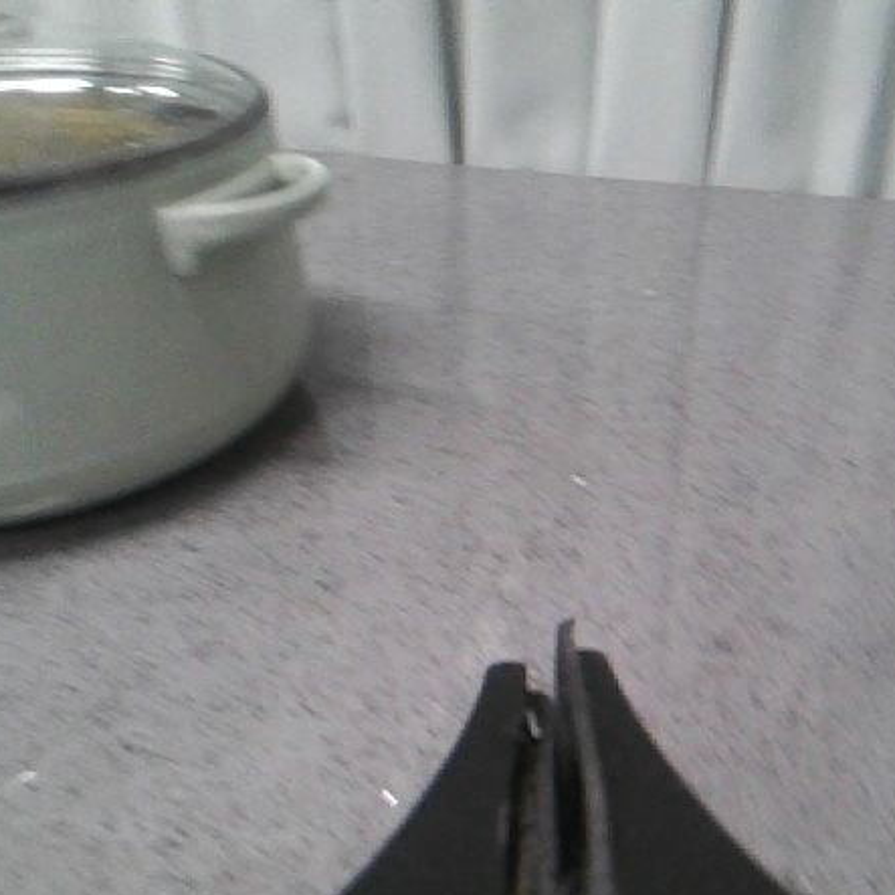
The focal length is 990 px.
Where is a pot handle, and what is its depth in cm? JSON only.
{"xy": [229, 207], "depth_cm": 34.7}
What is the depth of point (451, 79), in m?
0.76
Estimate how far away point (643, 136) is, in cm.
73.8
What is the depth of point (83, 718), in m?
0.31
